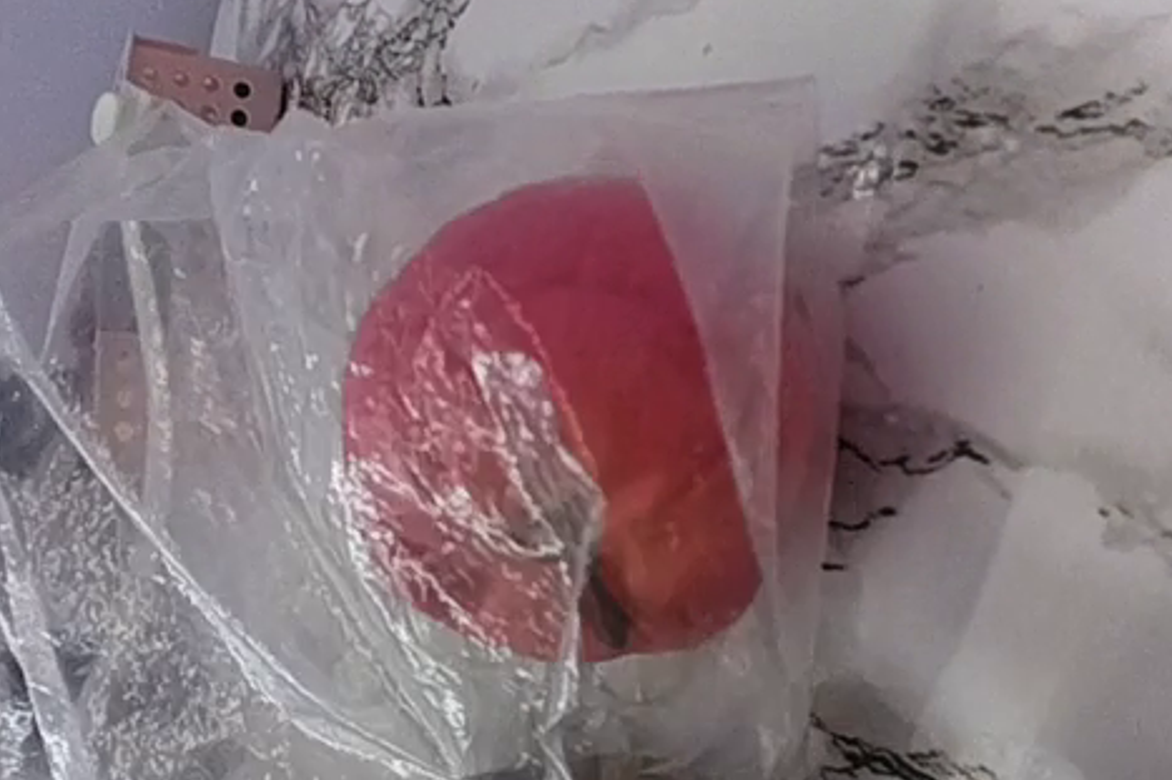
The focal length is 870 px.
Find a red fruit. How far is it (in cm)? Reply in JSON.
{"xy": [545, 294], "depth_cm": 9.5}
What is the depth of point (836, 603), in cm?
13.1
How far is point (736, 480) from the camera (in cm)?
10.2
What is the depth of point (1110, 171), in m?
0.099
